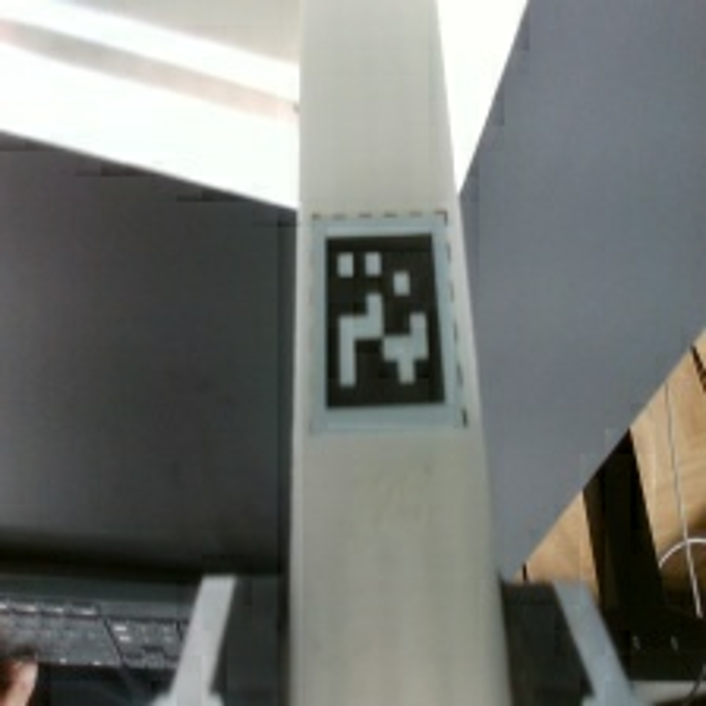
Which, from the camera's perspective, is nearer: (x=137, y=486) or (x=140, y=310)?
(x=140, y=310)

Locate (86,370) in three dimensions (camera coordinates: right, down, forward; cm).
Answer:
(-14.6, 0.7, 26.9)

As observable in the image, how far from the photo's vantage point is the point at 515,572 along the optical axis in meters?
0.437

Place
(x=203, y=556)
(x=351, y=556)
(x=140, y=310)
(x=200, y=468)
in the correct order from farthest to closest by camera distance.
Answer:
1. (x=203, y=556)
2. (x=200, y=468)
3. (x=140, y=310)
4. (x=351, y=556)

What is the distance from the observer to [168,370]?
271 millimetres

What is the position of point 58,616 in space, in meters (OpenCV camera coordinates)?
(-0.237, 0.120, 0.395)

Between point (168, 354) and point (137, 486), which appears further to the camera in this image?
point (137, 486)

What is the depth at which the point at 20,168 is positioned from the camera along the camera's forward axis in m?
0.199

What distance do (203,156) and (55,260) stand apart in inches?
4.20

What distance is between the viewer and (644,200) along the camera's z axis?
8.64 inches

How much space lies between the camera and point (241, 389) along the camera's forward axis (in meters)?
0.281

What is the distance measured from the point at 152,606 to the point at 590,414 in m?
0.332

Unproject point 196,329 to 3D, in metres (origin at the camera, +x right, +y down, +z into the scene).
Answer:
(-0.082, -0.005, 0.254)

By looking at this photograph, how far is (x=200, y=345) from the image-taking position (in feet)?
0.851

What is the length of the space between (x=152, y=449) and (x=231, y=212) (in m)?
0.138

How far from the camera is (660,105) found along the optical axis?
0.194 metres

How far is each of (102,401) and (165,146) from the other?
156 millimetres

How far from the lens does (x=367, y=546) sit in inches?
2.98

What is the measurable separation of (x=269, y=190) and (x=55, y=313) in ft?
0.461

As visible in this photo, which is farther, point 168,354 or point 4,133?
point 168,354

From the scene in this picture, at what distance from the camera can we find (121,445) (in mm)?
308

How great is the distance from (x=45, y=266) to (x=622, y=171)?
0.838 ft

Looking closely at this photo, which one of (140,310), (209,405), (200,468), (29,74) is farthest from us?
(200,468)
